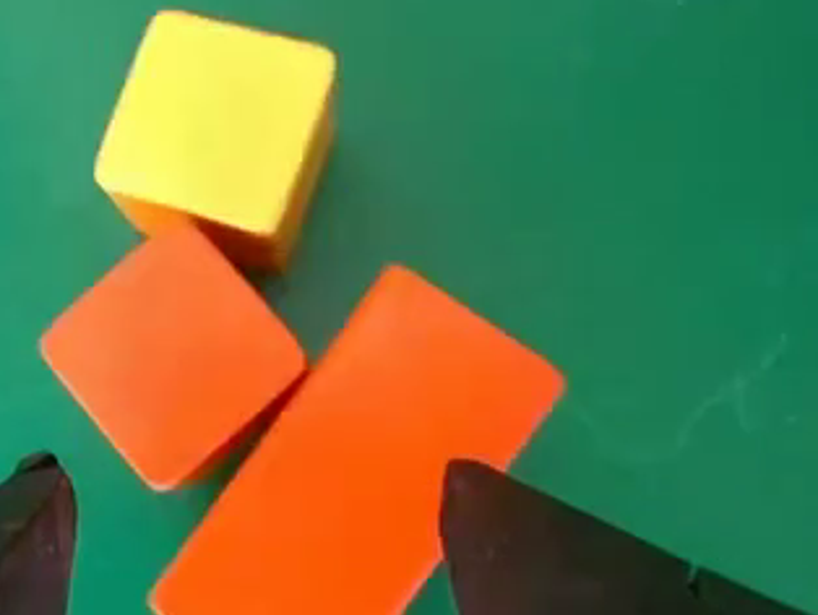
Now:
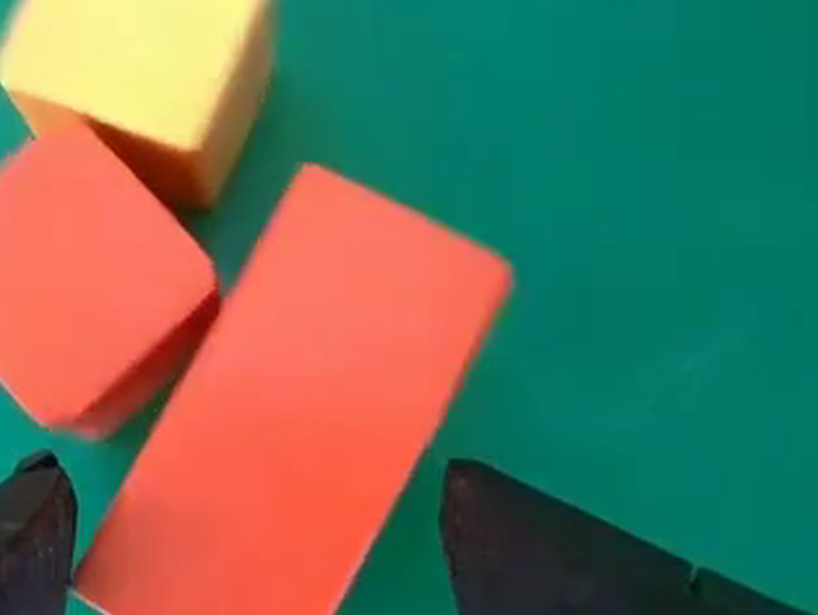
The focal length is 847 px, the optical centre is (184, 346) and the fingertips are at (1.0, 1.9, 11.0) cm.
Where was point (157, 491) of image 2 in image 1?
[229, 527]
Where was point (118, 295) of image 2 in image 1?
[215, 370]
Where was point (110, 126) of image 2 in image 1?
[203, 219]
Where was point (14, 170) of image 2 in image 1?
[130, 269]
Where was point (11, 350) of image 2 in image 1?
[128, 425]
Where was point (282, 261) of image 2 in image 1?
[363, 352]
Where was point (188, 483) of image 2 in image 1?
[258, 520]
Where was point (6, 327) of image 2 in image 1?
[123, 404]
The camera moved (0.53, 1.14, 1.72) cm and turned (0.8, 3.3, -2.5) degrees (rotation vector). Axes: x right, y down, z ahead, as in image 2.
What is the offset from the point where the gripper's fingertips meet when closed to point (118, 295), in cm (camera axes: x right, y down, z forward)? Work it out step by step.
Match in image 1: (215, 370)
Lens distortion: small
With the camera's turn undone = (215, 370) rotated by (-0.8, -3.3, 2.5) degrees = (165, 382)
Parallax in y = 382 - 295 = 87 px
Pixels from centre = 382 - 346 = 36 px
Depth = (focal length × move down - pixels from centre × move ahead) / parallax = (847 × 1.14 - 36 × 1.72) / 87 = (965.58 - 61.92) / 87 = 903.66 / 87 = 10.4 cm
Right of the camera = (x - centre x) × depth / focal length = (118 - 184) × 10.4 / 847 = -0.8 cm
Down from the camera = (y - centre y) × depth / focal length = (295 - 346) × 10.4 / 847 = -0.6 cm
Offset = (right, down, depth) - fingertips = (-0.8, -0.6, 10.4) - (1.0, 1.9, 11.0) = (-1.8, -2.5, -0.6) cm
If I closed now, would that point be between the fingertips? no
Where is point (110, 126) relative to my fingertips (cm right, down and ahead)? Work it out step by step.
Match in image 1: (203, 219)
Lens distortion: small
With the camera's turn undone = (203, 219) rotated by (-0.8, -3.3, 2.5) degrees = (159, 231)
Parallax in y = 231 - 126 = 105 px
Pixels from centre = 231 - 346 = -115 px
Depth = (focal length × move down - pixels from centre × move ahead) / parallax = (847 × 1.14 - (-115) × 1.72) / 105 = (965.58 - (-197.8)) / 105 = 1163.38 / 105 = 11.1 cm
Right of the camera = (x - centre x) × depth / focal length = (110 - 184) × 11.1 / 847 = -1.0 cm
Down from the camera = (y - centre y) × depth / focal length = (126 - 346) × 11.1 / 847 = -2.9 cm
Offset = (right, down, depth) - fingertips = (-1.0, -2.9, 11.1) - (1.0, 1.9, 11.0) = (-2.0, -4.8, 0.1) cm
If I closed now, would that point be between the fingertips? no
